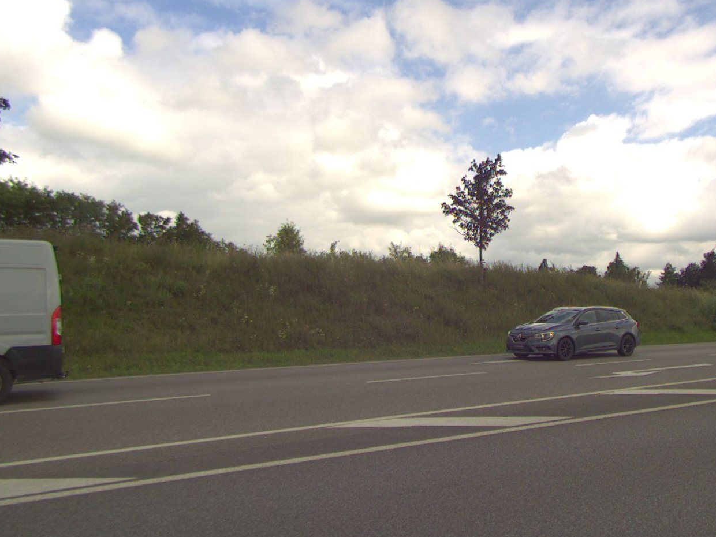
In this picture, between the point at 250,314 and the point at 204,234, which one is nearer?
the point at 250,314

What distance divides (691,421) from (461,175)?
66.3ft

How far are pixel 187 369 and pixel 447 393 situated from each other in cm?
650

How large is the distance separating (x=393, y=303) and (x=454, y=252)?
453 inches

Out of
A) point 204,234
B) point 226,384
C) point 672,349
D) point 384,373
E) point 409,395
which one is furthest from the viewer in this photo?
point 204,234

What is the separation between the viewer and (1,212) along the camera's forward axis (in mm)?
22614

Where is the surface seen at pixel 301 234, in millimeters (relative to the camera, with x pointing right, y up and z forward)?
(-2735, 1578, 28331)

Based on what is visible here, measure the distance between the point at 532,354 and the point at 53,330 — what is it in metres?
11.5

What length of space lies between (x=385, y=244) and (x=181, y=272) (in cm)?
1373

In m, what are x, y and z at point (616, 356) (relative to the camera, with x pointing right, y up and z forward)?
(6.87, -2.24, 14.55)

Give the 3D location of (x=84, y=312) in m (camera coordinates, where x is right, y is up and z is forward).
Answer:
(-4.37, -0.67, 9.40)

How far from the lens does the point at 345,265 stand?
2365cm

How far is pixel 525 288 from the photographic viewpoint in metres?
26.7

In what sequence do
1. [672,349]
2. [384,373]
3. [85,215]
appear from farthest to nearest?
[85,215], [672,349], [384,373]

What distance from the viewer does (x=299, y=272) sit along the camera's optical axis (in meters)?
21.6

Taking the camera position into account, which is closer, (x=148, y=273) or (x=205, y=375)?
(x=205, y=375)

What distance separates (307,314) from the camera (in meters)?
19.7

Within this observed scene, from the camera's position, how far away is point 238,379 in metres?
10.9

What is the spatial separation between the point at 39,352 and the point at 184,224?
55.6ft

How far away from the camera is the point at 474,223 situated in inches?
1008

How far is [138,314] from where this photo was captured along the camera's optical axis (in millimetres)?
17463

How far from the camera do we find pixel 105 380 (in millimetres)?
11211

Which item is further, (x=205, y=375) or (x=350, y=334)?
(x=350, y=334)
